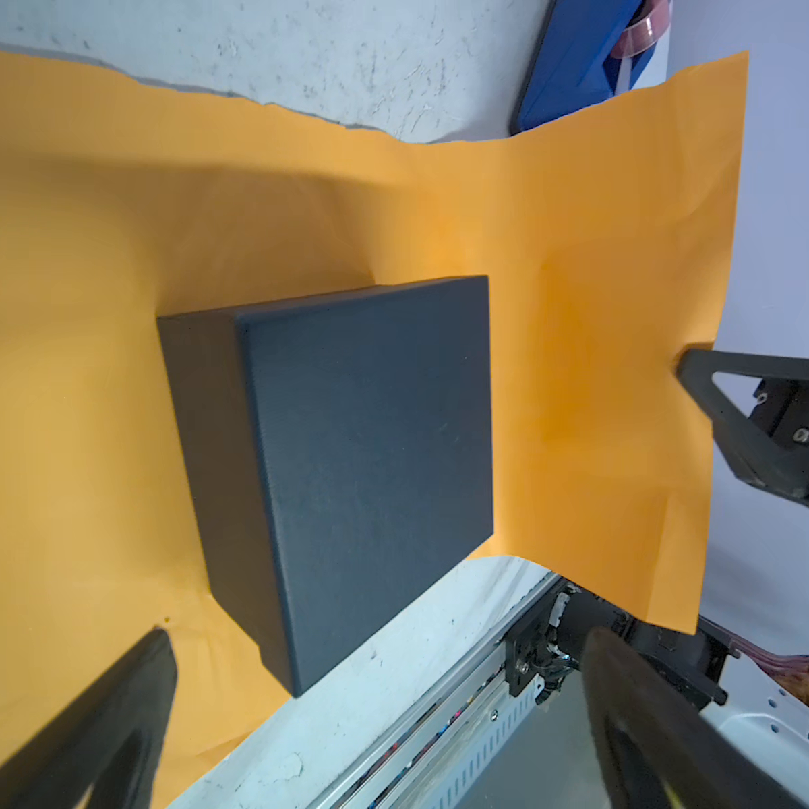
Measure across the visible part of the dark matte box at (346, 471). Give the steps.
Actual span: about 12.8 cm
Edge pixels: (321, 295), (370, 636)
Span in the image = sqrt((370 - 321)^2 + (636 - 295)^2) = 345 px
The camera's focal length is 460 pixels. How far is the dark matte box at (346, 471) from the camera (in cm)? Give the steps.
Distance = focal length * actual span / span in the image = 460 * 12.8 / 345 = 17.1 cm
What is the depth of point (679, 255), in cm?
23.8
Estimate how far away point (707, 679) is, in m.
0.394
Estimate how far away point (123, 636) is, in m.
0.194
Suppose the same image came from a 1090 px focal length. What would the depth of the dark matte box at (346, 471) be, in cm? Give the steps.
Distance = focal length * actual span / span in the image = 1090 * 12.8 / 345 = 40.4 cm
